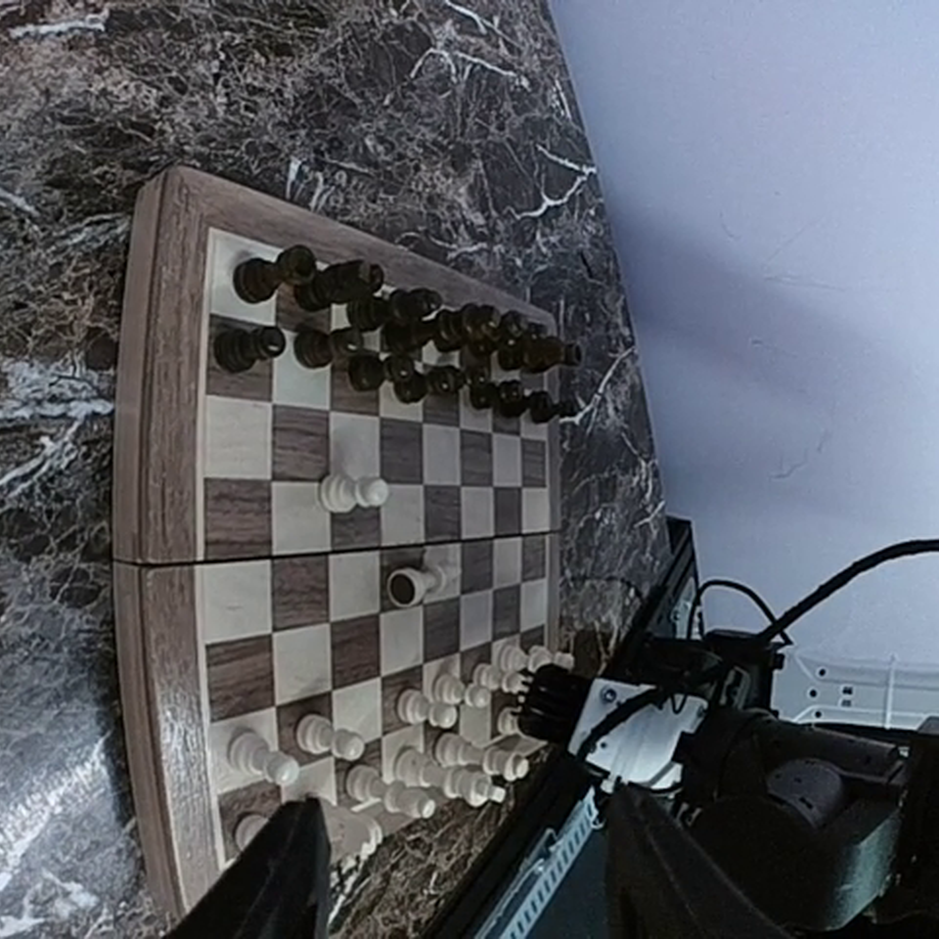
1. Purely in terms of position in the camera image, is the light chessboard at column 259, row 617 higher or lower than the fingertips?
higher
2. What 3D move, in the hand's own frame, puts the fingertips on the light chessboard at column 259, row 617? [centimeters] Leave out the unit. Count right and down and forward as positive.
(-7.6, 6.1, 13.6)
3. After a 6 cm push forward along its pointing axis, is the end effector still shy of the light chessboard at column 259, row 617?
yep
